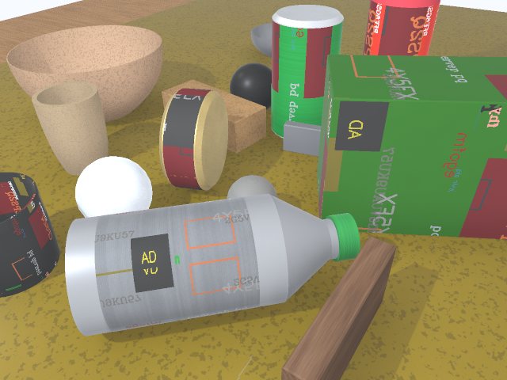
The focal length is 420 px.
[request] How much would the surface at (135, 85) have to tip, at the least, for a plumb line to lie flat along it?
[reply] 18 deg
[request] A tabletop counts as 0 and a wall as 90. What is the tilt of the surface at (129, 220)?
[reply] 8 deg
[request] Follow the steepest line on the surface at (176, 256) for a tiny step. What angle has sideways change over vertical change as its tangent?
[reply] 50 deg
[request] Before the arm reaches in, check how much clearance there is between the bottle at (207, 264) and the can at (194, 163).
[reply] 54 millimetres
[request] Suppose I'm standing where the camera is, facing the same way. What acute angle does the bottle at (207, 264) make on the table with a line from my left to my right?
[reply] 11 deg
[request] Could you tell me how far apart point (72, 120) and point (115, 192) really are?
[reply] 100 millimetres
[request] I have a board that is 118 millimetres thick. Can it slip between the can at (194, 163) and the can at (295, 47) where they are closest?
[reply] Nope
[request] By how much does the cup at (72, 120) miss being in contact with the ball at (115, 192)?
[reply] 49 millimetres
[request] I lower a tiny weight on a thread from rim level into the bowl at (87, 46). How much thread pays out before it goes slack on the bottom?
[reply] 73 millimetres
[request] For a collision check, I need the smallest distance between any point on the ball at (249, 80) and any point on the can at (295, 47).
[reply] 8 millimetres
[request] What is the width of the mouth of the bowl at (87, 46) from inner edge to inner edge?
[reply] 161 millimetres
